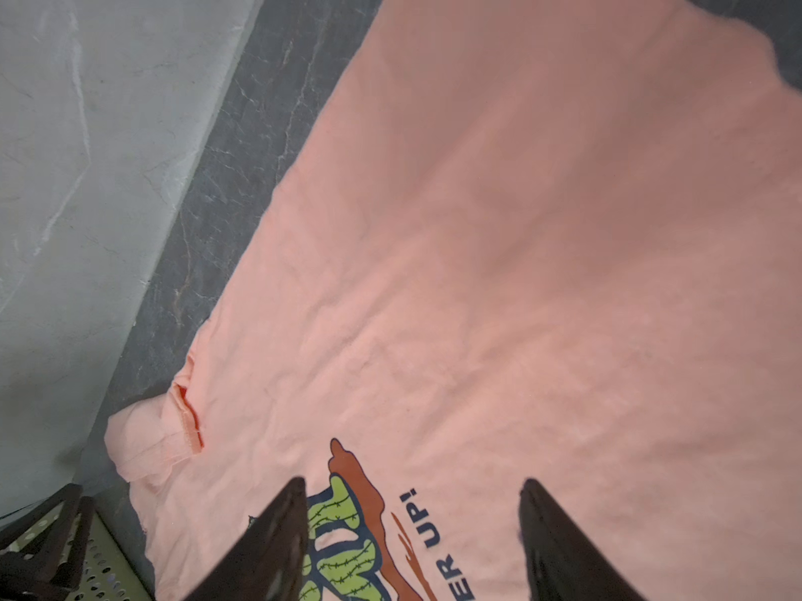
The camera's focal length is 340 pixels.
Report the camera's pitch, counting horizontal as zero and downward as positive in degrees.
Approx. 57 deg.
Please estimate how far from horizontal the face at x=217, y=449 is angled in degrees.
Approx. 1 deg.
